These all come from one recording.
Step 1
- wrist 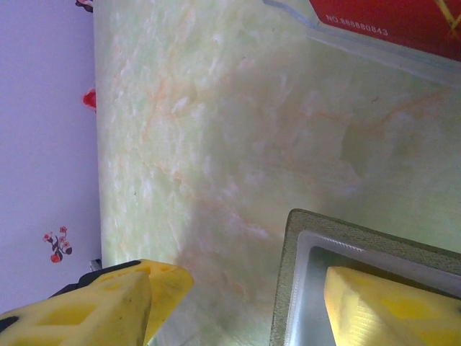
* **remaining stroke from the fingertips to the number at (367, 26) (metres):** 0.04
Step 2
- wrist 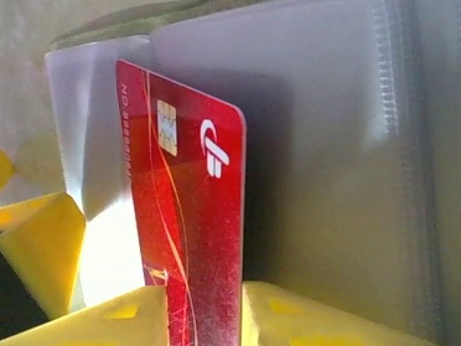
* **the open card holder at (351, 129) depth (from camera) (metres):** 0.09
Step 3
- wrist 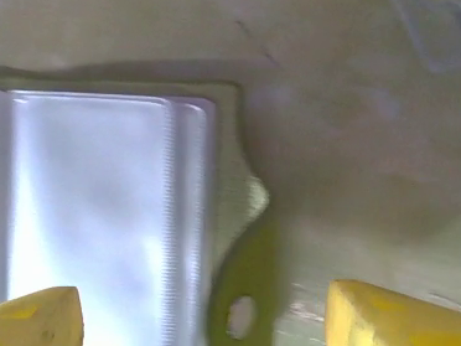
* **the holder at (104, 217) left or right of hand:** left
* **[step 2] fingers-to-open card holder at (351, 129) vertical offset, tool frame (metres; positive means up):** +0.03
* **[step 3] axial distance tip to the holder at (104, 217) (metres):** 0.05
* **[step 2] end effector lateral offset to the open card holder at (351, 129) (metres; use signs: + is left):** -0.03
